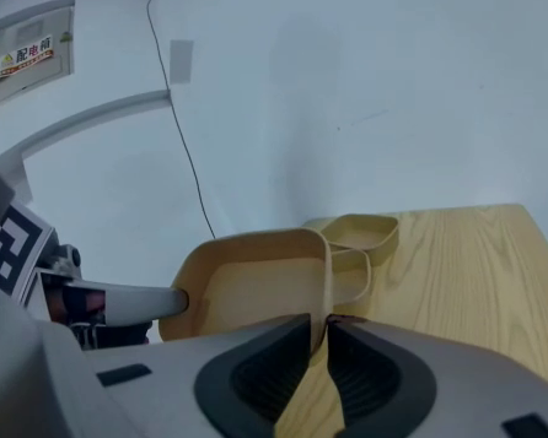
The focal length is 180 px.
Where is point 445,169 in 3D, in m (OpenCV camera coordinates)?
(0.354, -0.110, 0.280)

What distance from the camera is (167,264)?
0.761 m

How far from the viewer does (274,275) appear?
0.579 feet

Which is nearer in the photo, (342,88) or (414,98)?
(414,98)

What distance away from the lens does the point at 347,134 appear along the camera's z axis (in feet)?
1.346

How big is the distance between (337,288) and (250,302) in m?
0.162

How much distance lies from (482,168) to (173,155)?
1.033m

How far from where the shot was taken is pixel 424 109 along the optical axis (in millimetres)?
262

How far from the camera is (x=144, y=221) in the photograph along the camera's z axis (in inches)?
28.19

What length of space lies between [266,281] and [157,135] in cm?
85.7

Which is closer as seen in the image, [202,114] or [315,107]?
[315,107]

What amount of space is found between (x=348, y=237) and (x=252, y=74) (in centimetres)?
57.2

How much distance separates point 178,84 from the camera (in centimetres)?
71.7

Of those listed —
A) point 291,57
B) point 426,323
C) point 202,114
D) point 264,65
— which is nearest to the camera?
point 426,323

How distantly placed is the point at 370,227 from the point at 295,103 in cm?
38.8

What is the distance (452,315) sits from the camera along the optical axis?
0.446 feet

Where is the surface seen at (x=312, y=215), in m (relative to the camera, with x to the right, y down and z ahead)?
(0.130, -0.013, 0.616)

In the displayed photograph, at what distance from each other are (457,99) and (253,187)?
27.66 inches

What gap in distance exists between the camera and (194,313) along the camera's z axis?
181 mm

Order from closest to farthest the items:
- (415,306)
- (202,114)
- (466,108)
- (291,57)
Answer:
(415,306), (466,108), (291,57), (202,114)

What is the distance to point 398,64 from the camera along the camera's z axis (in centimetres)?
25.5

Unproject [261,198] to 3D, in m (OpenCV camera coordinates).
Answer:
(-0.054, -0.085, 0.767)

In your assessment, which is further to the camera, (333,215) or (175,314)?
(333,215)
